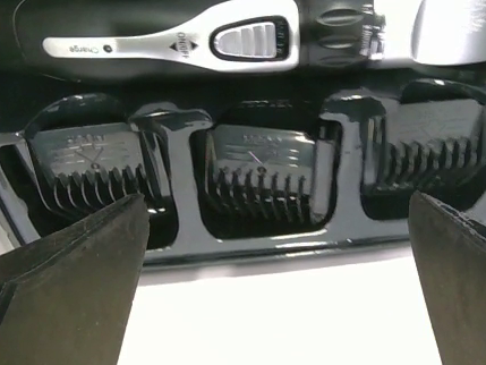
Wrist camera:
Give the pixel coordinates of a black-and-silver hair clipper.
239,39
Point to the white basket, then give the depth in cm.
No white basket in this image
